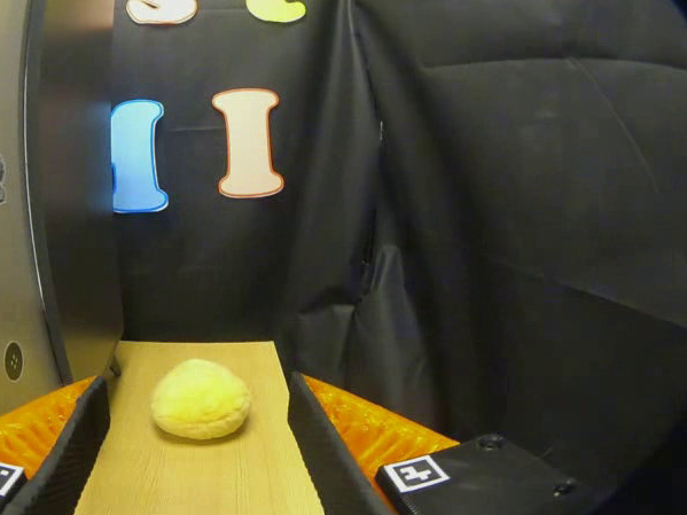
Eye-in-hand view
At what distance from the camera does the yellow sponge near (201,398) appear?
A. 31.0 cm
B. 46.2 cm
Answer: B
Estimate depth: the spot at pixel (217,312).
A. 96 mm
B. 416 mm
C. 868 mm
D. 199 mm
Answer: C
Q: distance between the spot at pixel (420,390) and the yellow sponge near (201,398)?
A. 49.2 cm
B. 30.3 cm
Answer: A
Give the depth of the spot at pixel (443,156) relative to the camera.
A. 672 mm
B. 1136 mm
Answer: A
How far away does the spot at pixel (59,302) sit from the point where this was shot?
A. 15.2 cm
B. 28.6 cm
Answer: B
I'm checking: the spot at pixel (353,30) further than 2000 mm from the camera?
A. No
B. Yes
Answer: A
